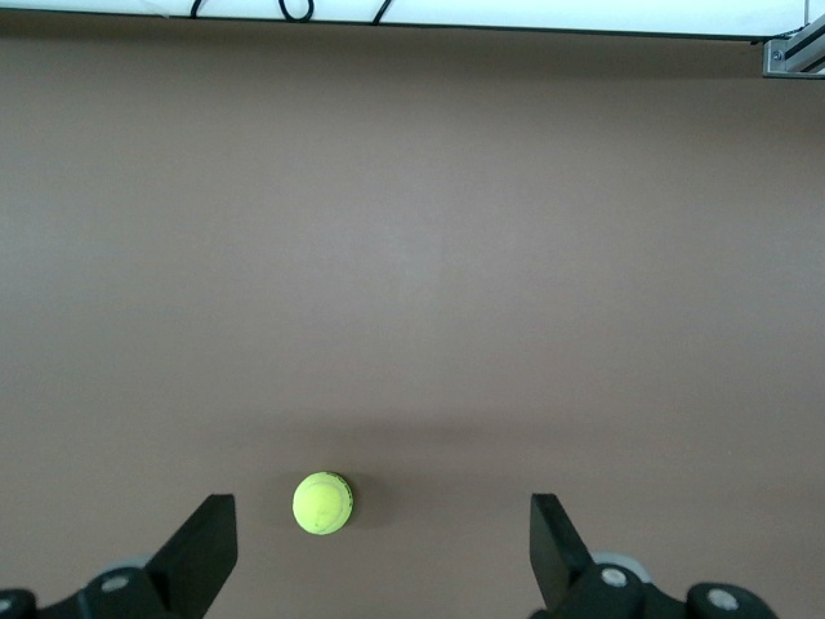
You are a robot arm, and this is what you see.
Input: The yellow-green tennis ball: how wide?
Output: 6.6 centimeters
